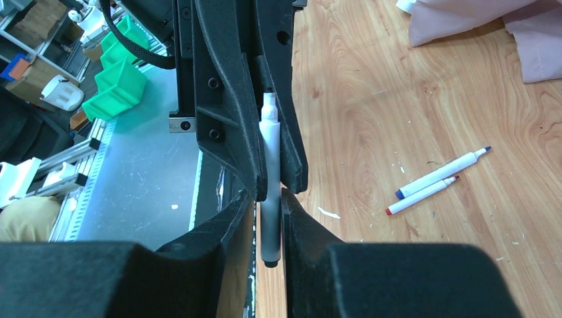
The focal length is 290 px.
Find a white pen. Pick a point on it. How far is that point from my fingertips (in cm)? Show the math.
Where the fingertips would meet: pixel (266, 194), depth ≈ 14.9 cm
White pen: pixel (439, 185), depth ≈ 31.4 cm
Forward = object depth - fingertip depth = 31.4 - 14.9 = 16.5 cm
Right of the fingertips ≈ 18.5 cm
Down from the fingertips ≈ 1.2 cm
Straight-line distance = √(forward² + right² + down²) = √(16.5² + 18.5² + 1.2²) = 24.8 cm
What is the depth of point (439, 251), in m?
0.033
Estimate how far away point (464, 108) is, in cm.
34.7
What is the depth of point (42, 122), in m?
2.016
